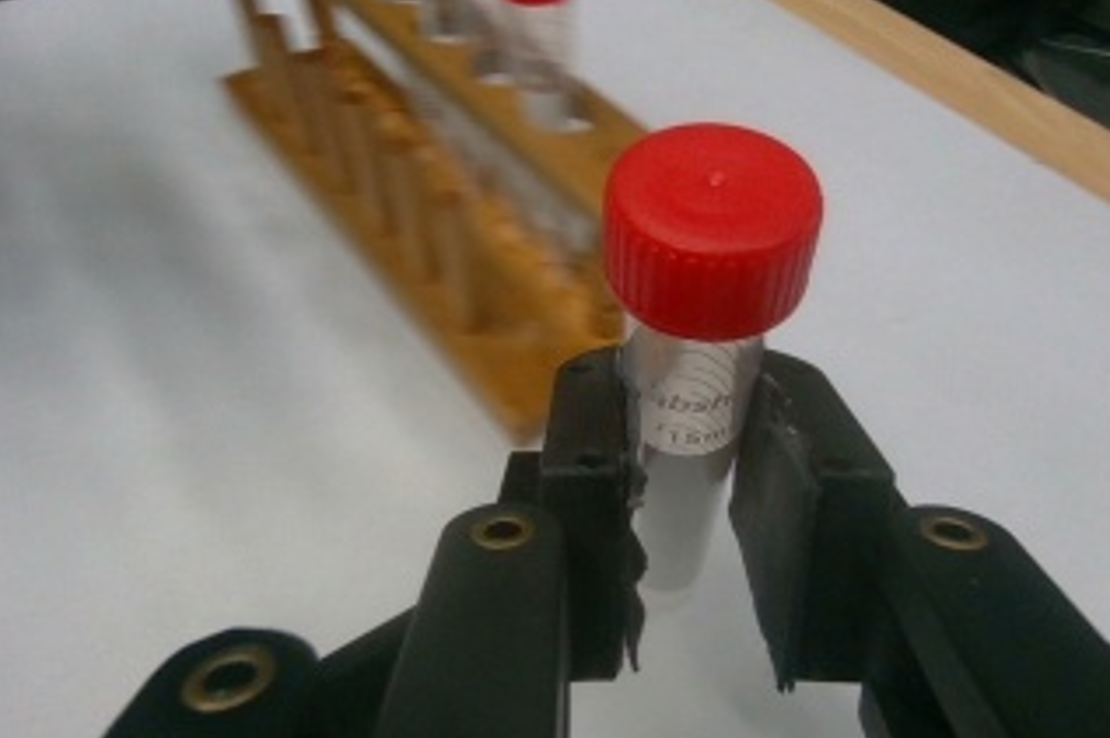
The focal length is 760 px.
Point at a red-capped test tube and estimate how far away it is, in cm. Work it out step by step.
Pixel: (551, 92)
Edges: (504, 44), (567, 40)
Size in the image = sqrt((567 - 504)**2 + (44 - 40)**2) = 63 px
True size ~ 1.8 cm
Depth = focal length * true size / size in the image = 760 * 1.8 / 63 = 21.7 cm
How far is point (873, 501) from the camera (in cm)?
7.4
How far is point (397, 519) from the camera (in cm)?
23.7
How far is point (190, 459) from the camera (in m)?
0.245
